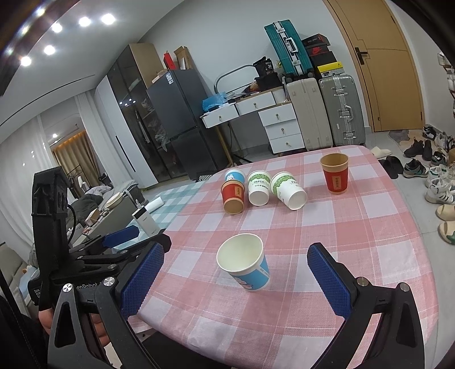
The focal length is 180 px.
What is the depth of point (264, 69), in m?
1.317
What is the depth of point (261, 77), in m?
1.383
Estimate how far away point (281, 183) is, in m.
0.408
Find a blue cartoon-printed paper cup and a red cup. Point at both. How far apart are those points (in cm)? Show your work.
Blue cartoon-printed paper cup: pixel (241, 255), depth ~ 28.5 cm
Red cup: pixel (233, 190), depth ~ 48.4 cm
Difference in the image plane ~ 11.9 cm
Depth difference = 48.4 - 28.5 = 19.9 cm
Total distance = sqrt(difference in the image plane**2 + depth difference**2) = sqrt(11.9**2 + 19.9**2) = 23.2 cm
